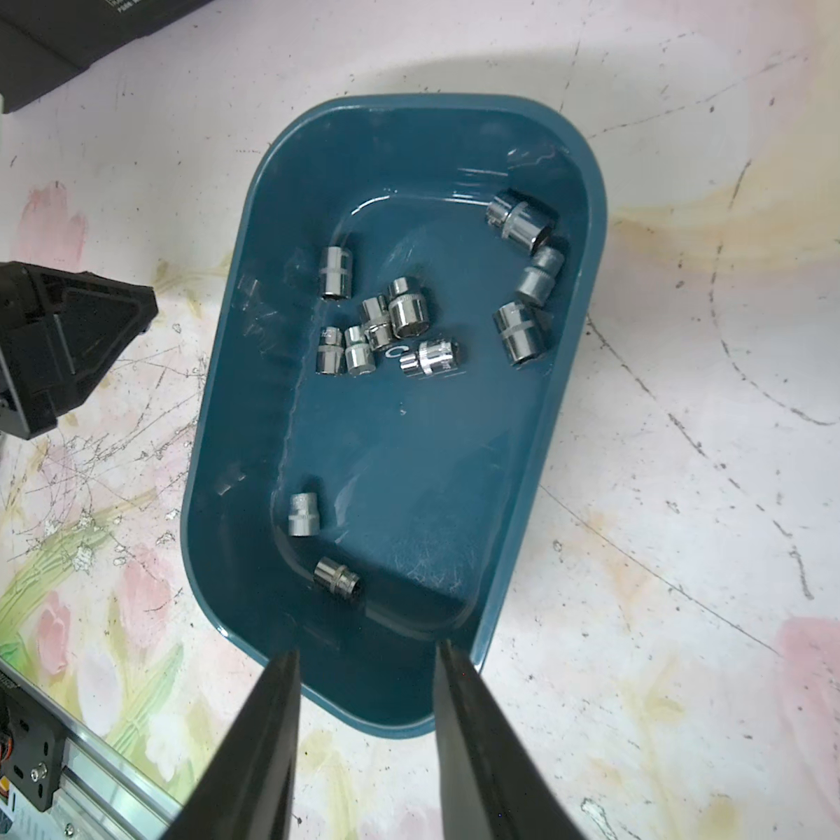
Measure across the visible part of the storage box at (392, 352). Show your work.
Physical size ~ 24.6 cm
Edges: (306, 696), (457, 94)
Size in the image = sqrt((457 - 306)**2 + (696 - 94)**2) = 621 px
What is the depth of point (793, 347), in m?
0.187
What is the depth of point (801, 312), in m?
0.186
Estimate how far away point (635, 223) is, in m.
0.214
